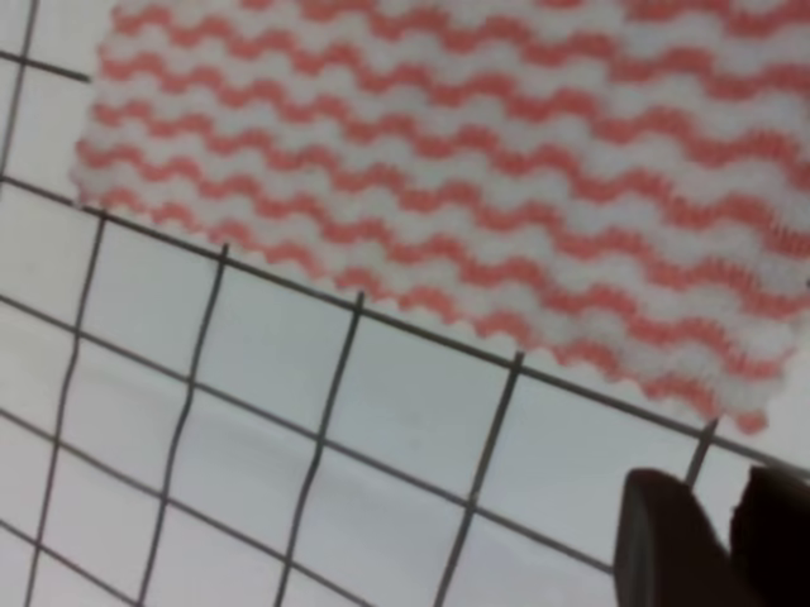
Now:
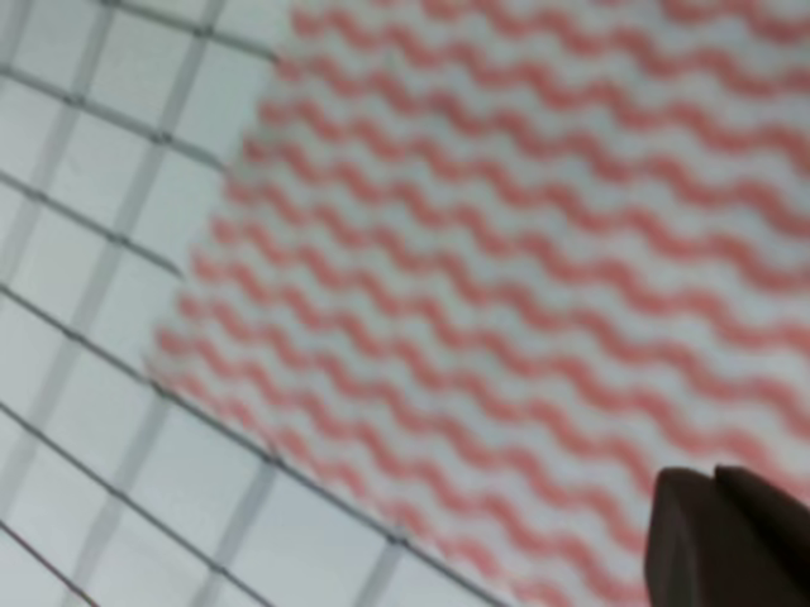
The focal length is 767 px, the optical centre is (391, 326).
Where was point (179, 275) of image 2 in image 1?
[90, 82]
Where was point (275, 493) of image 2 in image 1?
[230, 283]
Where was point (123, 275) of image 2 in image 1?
[34, 99]
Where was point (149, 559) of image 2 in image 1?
[118, 379]
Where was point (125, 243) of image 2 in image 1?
[32, 65]
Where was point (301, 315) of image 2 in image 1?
[225, 95]
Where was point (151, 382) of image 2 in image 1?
[88, 209]
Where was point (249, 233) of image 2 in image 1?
[157, 22]
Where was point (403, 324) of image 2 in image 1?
[328, 78]
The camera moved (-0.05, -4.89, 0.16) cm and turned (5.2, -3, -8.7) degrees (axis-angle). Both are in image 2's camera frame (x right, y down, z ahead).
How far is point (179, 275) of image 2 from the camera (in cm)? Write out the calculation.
Match in image 1: (90, 82)
Lens distortion: small
Corrected for the turn = (90, 82) rotated by (-5.2, 3, 8.7) degrees = (176, 123)
Disparity in y = 123 - 275 = -152 px
Pixels from centre = 123 - 326 = -203 px
Depth = (focal length * move down - pixels from centre * move ahead) / disparity = (767 * (-4.89) - (-203) * 0.16) / (-152) = (-3750.63 - (-32.48)) / (-152) = -3718.15 / (-152) = 24.5 cm
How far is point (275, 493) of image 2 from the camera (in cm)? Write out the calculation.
Match in image 1: (230, 283)
Lens distortion: small
Corrected for the turn = (230, 283) rotated by (-5.2, 3, 8.7) degrees = (275, 332)
Disparity in y = 332 - 493 = -161 px
Pixels from centre = 332 - 326 = 6 px
Depth = (focal length * move down - pixels from centre * move ahead) / disparity = (767 * (-4.89) - 6 * 0.16) / (-161) = (-3750.63 - 0.96) / (-161) = -3751.59 / (-161) = 23.3 cm
